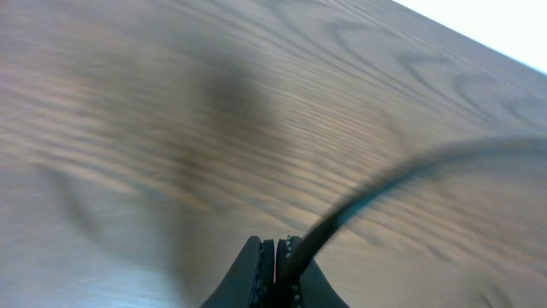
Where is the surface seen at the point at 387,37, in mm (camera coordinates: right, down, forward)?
(154, -161, 381)

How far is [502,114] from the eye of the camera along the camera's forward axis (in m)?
0.417

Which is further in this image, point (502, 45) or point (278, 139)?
point (502, 45)

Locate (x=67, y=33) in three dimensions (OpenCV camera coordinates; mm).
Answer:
(-187, -108, 247)

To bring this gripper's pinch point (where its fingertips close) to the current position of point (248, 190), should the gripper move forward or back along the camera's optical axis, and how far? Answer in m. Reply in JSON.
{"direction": "forward", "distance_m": 0.165}

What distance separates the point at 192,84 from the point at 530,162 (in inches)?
19.08

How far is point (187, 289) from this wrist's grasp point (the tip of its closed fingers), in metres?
0.163

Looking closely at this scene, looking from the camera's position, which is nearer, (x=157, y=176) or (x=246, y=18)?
(x=157, y=176)

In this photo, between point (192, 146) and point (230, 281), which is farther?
point (192, 146)

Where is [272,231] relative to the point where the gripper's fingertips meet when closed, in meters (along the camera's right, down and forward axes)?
(-0.002, 0.037, 0.162)

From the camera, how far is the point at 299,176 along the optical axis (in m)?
0.281

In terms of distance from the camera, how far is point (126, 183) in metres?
0.229

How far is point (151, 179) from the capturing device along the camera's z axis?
23.6cm

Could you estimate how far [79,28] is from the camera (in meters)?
0.252

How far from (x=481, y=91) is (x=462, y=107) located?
57 mm

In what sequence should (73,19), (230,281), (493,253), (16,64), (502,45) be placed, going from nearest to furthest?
1. (230,281)
2. (16,64)
3. (73,19)
4. (493,253)
5. (502,45)

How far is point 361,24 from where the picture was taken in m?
0.371

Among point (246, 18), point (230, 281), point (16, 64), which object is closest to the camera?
point (230, 281)

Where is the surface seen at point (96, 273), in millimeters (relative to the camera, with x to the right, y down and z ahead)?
(-134, 89, 206)

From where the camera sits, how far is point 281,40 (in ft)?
1.053

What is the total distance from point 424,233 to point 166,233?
10.71 inches

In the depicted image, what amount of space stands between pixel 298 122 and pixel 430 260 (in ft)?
0.689

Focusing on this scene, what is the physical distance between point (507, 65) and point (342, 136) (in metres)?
0.365

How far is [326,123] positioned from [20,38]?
289 millimetres

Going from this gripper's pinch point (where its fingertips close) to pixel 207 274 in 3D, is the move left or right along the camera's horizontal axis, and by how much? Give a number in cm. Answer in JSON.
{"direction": "left", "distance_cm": 5.6}

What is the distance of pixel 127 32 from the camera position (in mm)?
265

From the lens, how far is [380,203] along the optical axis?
30.4 centimetres
